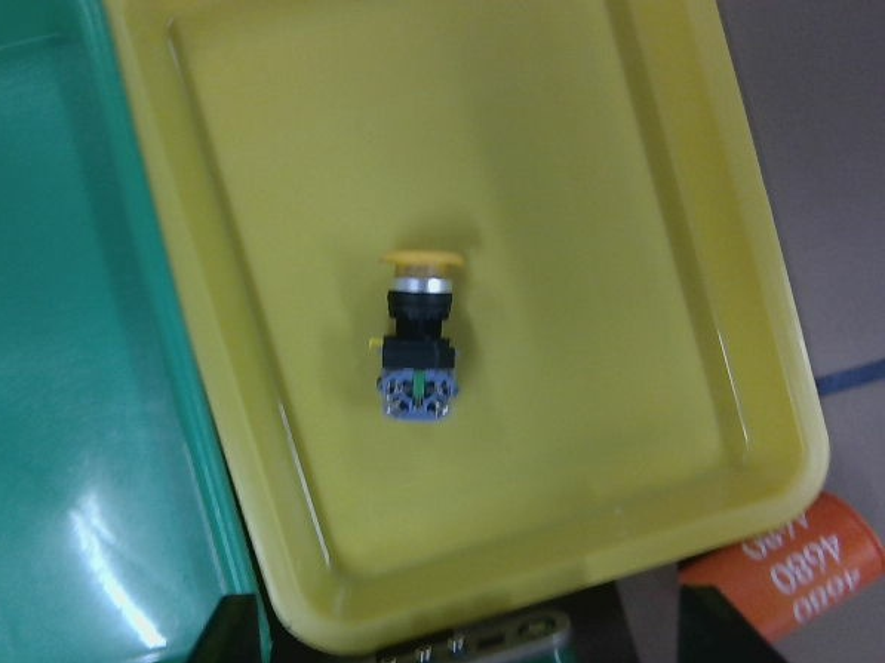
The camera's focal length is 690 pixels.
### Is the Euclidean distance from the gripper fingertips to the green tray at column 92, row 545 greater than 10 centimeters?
yes

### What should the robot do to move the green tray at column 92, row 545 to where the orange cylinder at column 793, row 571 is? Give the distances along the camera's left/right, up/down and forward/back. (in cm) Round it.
right: 32 centimeters, down: 1 centimeter and back: 2 centimeters

